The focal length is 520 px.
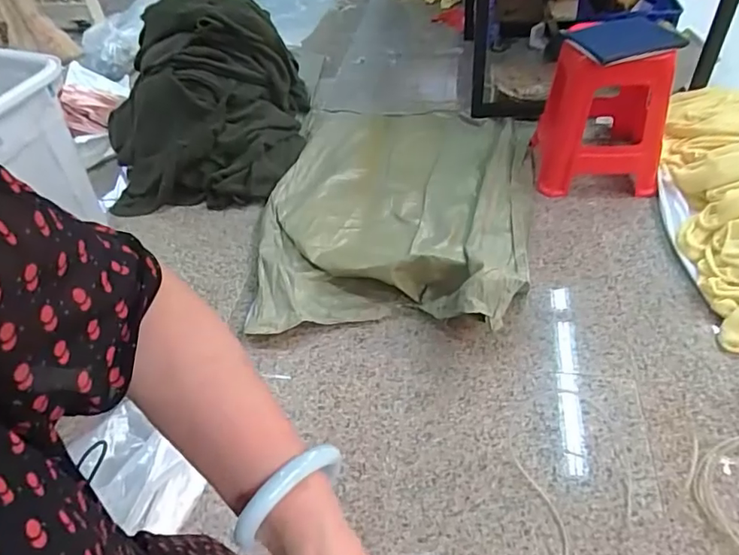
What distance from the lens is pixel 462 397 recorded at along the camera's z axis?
4.658 feet

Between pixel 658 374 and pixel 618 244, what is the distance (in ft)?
1.65

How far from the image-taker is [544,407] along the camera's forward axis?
136.4 centimetres

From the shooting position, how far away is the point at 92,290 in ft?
0.86

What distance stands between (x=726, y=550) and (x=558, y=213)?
112.5cm

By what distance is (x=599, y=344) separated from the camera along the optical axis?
1.48 m

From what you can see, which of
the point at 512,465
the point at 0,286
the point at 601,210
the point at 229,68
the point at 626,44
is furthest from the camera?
the point at 229,68

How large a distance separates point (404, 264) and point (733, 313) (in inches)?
35.93

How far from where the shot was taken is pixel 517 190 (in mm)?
1993

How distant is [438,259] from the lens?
1.52 metres

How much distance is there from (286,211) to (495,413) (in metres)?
1.05

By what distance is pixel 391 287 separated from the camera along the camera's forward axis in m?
1.65

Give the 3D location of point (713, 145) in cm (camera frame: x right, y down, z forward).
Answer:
(125.7, -48.3, 191.8)

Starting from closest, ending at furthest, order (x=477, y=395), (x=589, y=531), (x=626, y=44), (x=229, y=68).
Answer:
(x=589, y=531) → (x=477, y=395) → (x=626, y=44) → (x=229, y=68)

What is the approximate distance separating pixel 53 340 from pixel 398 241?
1624 mm

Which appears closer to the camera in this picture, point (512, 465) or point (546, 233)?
point (512, 465)

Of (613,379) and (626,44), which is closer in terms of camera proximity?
(613,379)

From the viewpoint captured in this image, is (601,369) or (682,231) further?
(682,231)

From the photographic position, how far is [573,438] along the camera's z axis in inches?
51.32

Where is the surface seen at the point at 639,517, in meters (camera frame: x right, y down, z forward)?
(0.595, 0.528, 1.159)

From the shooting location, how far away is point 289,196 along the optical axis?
2061 mm

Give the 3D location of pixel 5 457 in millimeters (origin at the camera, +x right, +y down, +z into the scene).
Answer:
(-144, 71, 208)

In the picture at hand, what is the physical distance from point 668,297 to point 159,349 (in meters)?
1.61
